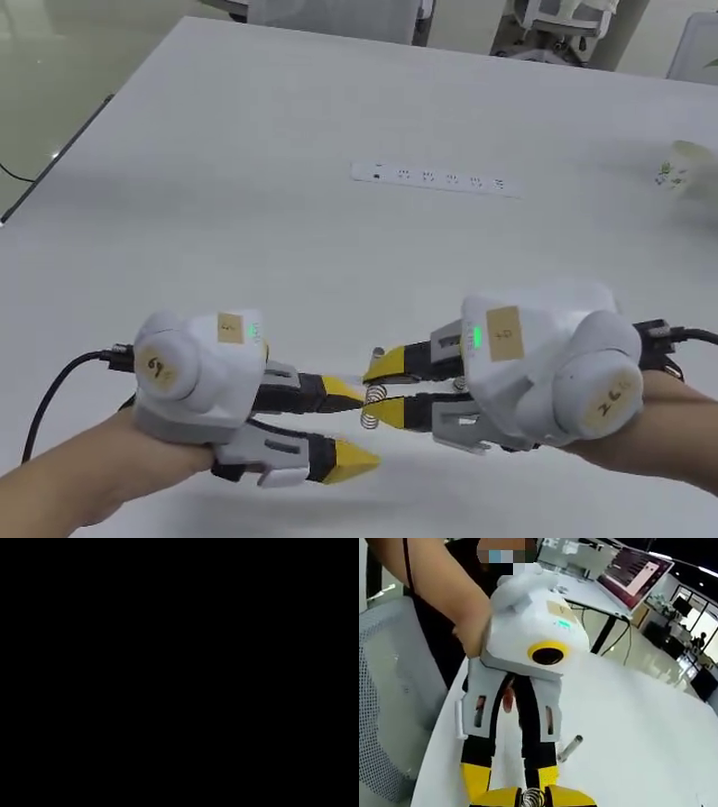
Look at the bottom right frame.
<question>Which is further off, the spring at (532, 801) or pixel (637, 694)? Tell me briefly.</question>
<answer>From the camera's viewpoint, the farther of the spring at (532, 801) and pixel (637, 694) is pixel (637, 694).</answer>
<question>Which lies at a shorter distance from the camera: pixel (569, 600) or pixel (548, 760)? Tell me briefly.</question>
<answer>From the camera's viewpoint, the closer of pixel (569, 600) and pixel (548, 760) is pixel (548, 760).</answer>
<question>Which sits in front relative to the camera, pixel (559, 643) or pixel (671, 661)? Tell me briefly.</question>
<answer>From the camera's viewpoint, the closer of pixel (559, 643) and pixel (671, 661) is pixel (559, 643).</answer>
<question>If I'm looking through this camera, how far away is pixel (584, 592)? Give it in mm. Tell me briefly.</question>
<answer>From the lens, pixel (584, 592) is about 601 mm away.</answer>
